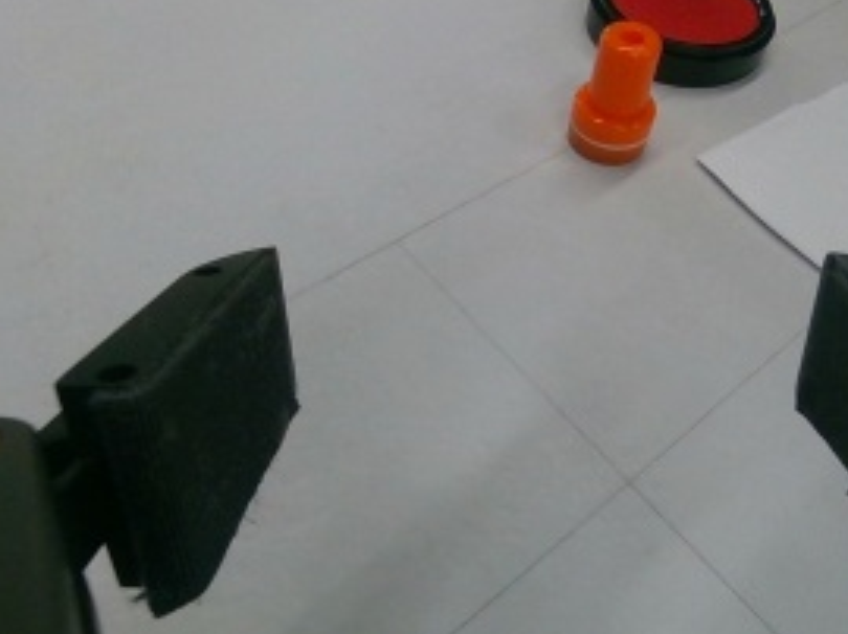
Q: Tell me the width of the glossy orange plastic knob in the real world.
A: 0.8 inches.
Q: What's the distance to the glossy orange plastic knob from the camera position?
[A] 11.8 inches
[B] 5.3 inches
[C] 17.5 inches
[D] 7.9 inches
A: [D]
